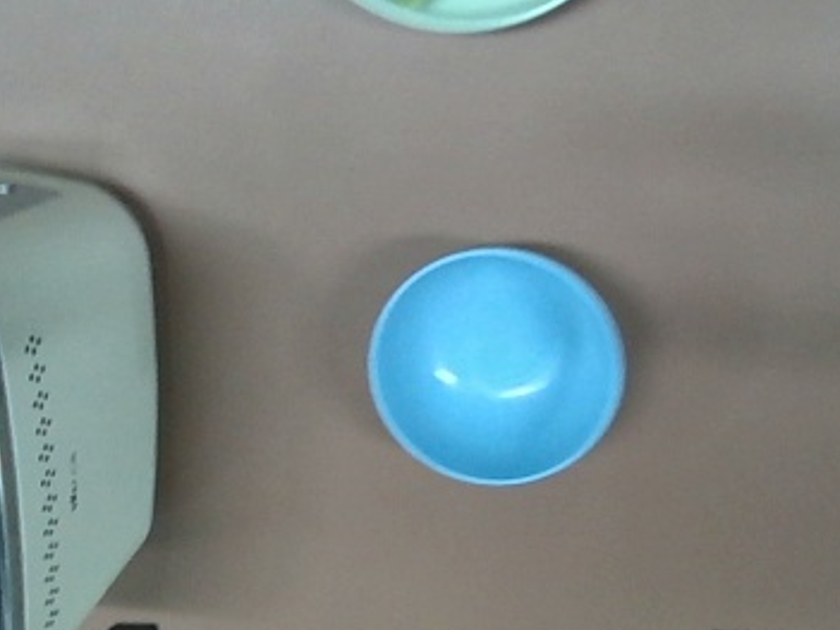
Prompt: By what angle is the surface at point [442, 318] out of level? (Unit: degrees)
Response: 32

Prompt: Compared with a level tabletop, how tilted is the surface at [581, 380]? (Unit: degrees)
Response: 51

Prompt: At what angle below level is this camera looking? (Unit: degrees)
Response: 70

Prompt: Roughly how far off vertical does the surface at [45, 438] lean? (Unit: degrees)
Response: 4

